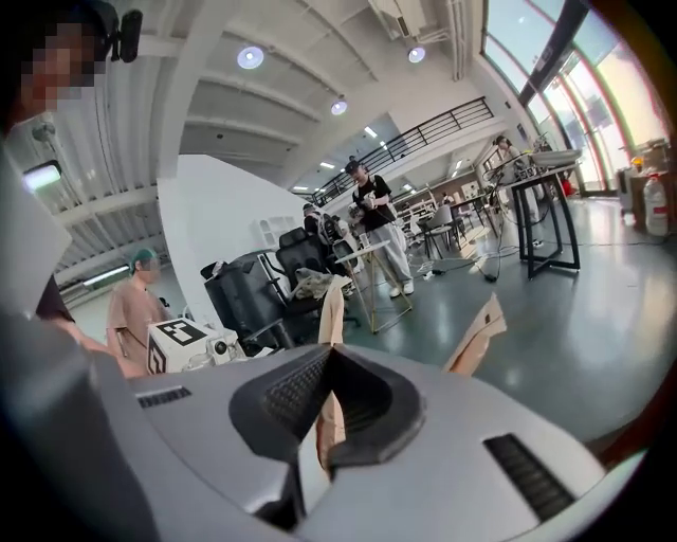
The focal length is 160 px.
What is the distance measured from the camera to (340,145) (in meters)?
5.671

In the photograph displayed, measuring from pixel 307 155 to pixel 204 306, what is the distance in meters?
7.424

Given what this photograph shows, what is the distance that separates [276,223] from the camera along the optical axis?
3.137 m

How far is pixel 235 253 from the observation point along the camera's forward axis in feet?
8.168

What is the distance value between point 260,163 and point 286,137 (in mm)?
1784

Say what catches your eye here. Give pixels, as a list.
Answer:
- packet [331,318]

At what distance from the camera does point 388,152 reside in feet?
16.522

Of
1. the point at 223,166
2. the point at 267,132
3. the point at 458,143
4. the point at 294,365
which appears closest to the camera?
the point at 294,365

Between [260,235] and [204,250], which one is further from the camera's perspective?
[260,235]

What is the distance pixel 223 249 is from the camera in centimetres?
234.1

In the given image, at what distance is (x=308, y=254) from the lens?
170.0 centimetres

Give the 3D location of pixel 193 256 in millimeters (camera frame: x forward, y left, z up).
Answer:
(1377, 1536, 108)

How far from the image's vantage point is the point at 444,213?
6.855ft

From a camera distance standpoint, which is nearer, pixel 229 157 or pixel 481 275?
pixel 481 275

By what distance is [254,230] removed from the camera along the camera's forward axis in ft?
9.400

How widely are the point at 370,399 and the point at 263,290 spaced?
159.7 centimetres

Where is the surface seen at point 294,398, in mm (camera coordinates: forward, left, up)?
(76, 24, -77)

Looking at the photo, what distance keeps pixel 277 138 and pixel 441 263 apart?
712.2cm
